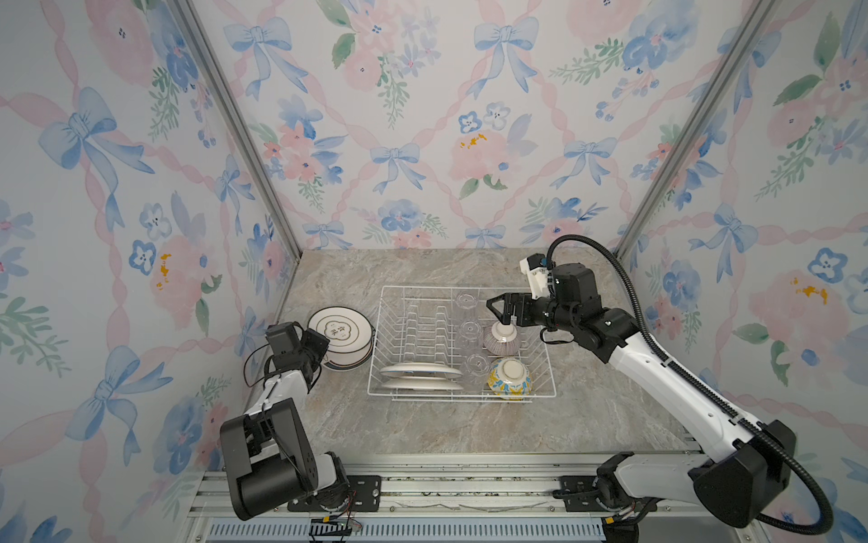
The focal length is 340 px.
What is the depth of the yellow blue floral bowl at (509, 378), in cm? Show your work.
Endpoints: (509, 357), (509, 400)
Actual span ~ 10.6 cm
Span in the image = 400 - 357 = 43 px
Depth = focal length * actual span / span in the image = 340 * 10.6 / 43 = 83.8 cm
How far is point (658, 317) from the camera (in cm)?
105.7
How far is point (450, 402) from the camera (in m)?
0.887
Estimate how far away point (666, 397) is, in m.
0.472
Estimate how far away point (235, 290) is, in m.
0.896
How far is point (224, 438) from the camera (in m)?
0.435
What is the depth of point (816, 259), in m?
0.606
